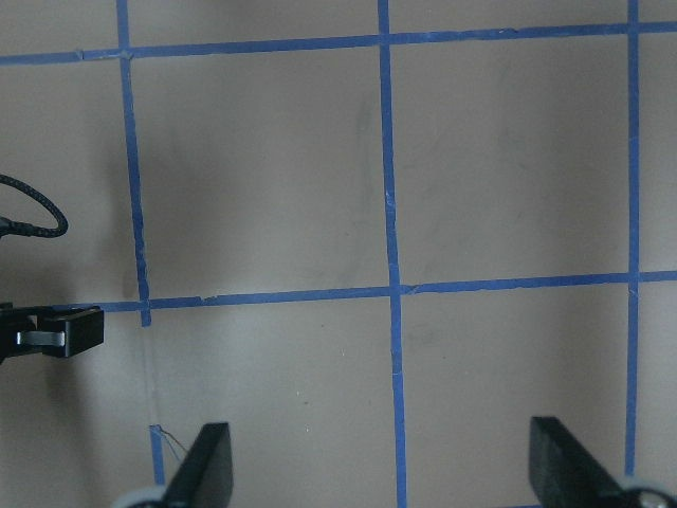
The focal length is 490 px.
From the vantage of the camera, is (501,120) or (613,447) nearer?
(501,120)

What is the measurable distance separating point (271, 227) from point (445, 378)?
0.756 ft

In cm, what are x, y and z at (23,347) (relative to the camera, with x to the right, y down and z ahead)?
(-21.7, 6.4, 33.5)

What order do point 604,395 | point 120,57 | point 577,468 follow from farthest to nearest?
1. point 604,395
2. point 120,57
3. point 577,468

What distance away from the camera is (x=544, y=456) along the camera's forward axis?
0.442ft

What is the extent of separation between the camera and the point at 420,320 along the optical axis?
488 mm

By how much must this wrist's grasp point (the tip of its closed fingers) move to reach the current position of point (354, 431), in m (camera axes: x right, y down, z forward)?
(0.003, 0.122, 0.340)

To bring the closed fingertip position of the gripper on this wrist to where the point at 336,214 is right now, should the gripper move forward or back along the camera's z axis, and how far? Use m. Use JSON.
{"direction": "forward", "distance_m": 0.315}

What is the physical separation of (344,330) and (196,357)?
0.15 meters

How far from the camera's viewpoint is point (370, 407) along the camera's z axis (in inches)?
19.58

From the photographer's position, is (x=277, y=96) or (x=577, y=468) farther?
(x=277, y=96)

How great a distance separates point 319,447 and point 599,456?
28.9 centimetres

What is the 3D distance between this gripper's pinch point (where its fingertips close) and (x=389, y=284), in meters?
0.33

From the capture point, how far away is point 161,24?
0.45 m

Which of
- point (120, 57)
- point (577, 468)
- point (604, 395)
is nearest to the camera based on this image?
point (577, 468)

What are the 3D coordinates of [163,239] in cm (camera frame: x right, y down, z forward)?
(-17.1, -1.4, 47.5)

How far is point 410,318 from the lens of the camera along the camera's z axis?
1.601 ft

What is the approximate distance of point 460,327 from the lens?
1.607 ft

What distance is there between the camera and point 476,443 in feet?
1.65

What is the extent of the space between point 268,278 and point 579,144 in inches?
12.87

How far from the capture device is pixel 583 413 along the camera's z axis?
50.2 cm

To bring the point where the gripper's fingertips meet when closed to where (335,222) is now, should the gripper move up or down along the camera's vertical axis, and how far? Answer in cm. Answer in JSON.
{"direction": "up", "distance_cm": 8.8}

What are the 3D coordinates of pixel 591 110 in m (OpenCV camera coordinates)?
(0.240, -0.137, 0.469)

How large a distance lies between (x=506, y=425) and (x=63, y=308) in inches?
17.96

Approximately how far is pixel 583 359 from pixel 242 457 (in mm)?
359

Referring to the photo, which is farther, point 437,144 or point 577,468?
point 437,144

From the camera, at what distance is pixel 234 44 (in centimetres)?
45.7
